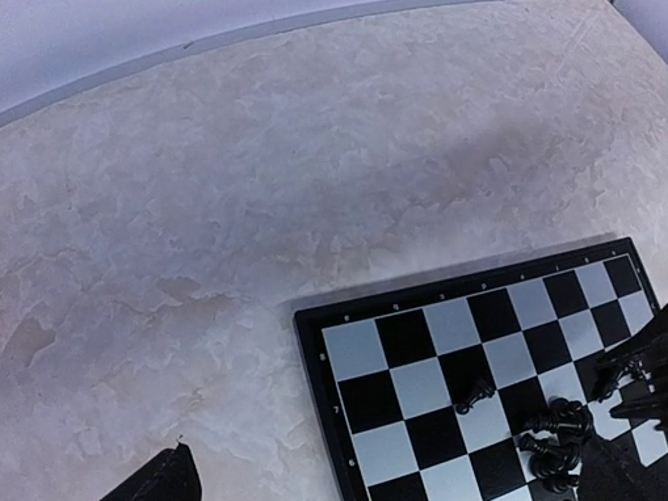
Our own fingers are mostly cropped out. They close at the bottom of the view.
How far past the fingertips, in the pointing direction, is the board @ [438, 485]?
9.6 cm in the pointing direction.
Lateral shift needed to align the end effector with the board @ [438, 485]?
It's 3.3 cm to the right.
